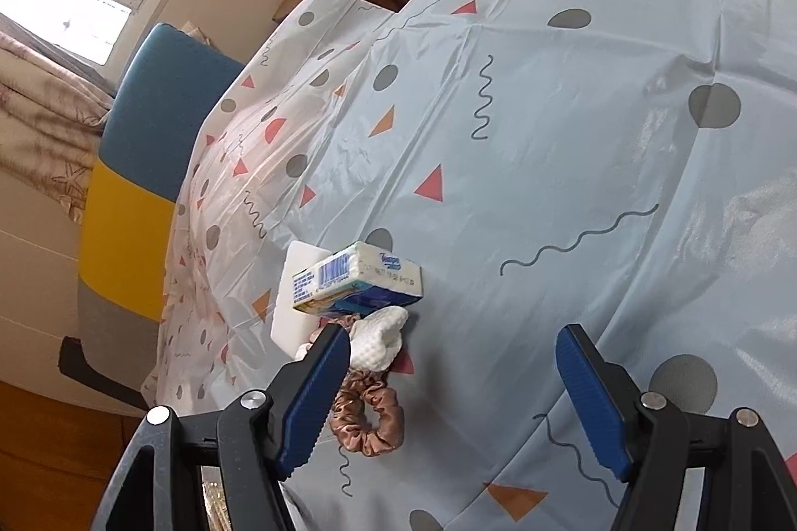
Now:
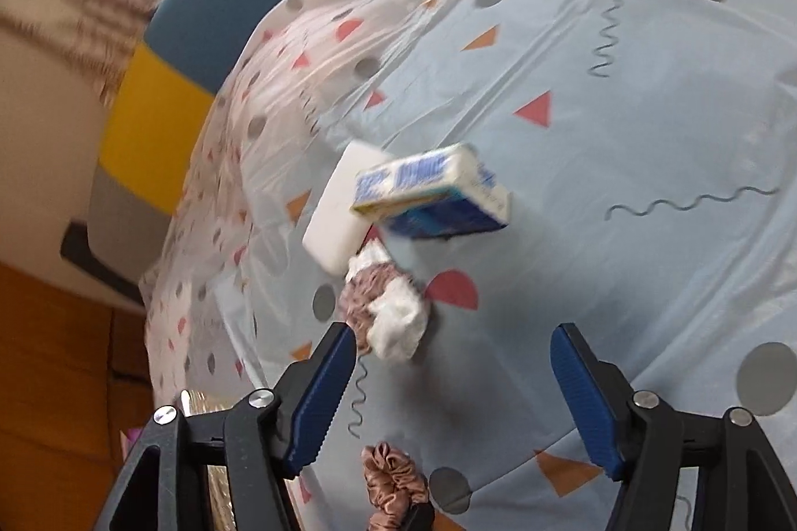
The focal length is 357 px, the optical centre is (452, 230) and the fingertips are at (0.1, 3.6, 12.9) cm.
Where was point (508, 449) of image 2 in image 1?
[463, 486]
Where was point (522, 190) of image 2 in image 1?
[430, 262]
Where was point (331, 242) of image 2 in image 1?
[292, 334]
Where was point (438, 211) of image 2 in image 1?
[358, 299]
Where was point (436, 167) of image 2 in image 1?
[343, 266]
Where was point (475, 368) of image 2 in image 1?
[421, 422]
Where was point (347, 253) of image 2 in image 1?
[305, 341]
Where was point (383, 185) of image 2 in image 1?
[311, 285]
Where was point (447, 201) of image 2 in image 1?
[360, 292]
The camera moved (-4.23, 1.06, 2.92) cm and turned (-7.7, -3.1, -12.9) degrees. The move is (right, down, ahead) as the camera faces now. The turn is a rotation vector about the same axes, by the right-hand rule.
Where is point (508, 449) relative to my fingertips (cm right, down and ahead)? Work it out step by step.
Same point in image 1: (463, 486)
Lens distortion: too large to triangulate
Depth by eye ~ 15.3 cm
Right of the camera ~ 2.8 cm
Down from the camera ~ 11.0 cm
From the fingertips = (right, down, depth) - fingertips = (2.8, 11.0, 15.3) - (0.1, 3.6, 12.9) = (2.7, 7.4, 2.4) cm
Is that point where the fingertips would close? no
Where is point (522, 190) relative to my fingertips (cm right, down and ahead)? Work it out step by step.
Same point in image 1: (430, 262)
Lens distortion: small
Corrected for the turn = (430, 262) rotated by (7.7, 3.1, 12.9) degrees = (448, 211)
Shift in x = 448 - 522 = -74 px
Pixels from centre = 448 - 452 = -4 px
Depth = (focal length * move right - pixels from centre * move ahead) / shift = (357 * (-4.23) - (-4) * 2.92) / (-74) = (-1510.11 - (-11.68)) / (-74) = -1498.43 / (-74) = 20.2 cm
Right of the camera ~ 4.1 cm
Down from the camera ~ -2.4 cm
From the fingertips = (right, down, depth) - fingertips = (4.1, -2.4, 20.2) - (0.1, 3.6, 12.9) = (4.0, -6.0, 7.3) cm
Is that point where the fingertips would close? no
